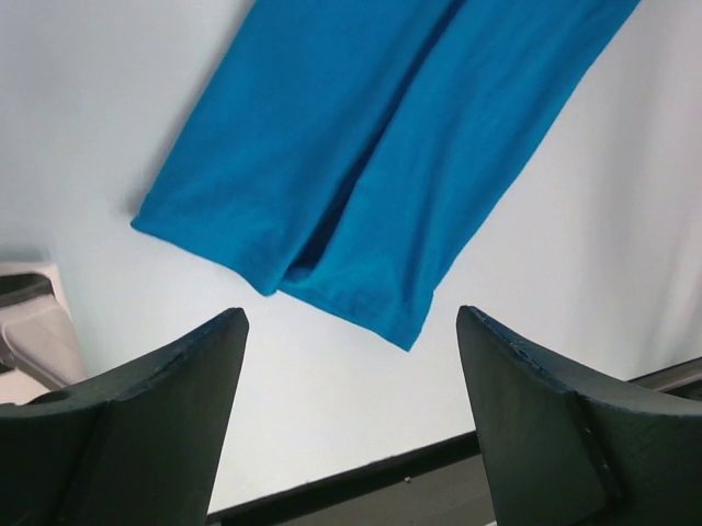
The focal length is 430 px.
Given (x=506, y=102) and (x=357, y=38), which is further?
(x=506, y=102)

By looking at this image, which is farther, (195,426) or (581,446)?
(195,426)

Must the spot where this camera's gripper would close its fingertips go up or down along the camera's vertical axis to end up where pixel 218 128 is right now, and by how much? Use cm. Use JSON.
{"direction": "up", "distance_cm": 9.2}

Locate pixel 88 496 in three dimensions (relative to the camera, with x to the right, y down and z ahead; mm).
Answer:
(-41, 37, 64)

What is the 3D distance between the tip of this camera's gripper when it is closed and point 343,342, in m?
0.182

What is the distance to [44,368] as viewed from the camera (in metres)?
0.235

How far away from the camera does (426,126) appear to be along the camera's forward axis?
0.282 m

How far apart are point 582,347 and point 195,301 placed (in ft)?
1.272

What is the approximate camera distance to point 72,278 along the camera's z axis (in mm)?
241

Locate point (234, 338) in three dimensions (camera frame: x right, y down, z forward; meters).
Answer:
(-0.037, 0.025, 0.134)

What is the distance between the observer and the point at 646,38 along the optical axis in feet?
1.069

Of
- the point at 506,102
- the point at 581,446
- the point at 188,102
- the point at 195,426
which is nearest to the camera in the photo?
the point at 581,446

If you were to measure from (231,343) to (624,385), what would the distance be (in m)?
0.103

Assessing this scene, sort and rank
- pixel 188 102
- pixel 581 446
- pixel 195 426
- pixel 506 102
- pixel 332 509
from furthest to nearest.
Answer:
pixel 332 509, pixel 506 102, pixel 188 102, pixel 195 426, pixel 581 446

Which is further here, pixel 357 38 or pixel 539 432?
pixel 357 38

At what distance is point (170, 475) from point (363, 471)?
0.344 meters

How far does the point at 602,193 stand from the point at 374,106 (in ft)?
0.763

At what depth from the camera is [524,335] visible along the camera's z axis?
40.0 centimetres

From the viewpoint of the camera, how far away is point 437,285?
0.333m

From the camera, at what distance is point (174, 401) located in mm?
90

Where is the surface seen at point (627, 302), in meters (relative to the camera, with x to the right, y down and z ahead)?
(0.290, 0.045, 0.441)

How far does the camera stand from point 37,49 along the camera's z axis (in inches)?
7.93

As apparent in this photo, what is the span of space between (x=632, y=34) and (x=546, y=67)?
89mm

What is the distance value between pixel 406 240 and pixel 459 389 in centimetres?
17.2

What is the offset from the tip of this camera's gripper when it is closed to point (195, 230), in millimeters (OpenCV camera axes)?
(-90, -35, 100)

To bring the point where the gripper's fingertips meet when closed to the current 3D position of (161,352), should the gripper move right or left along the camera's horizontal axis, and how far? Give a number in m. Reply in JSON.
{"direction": "left", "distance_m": 0.043}

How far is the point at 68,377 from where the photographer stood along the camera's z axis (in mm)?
243
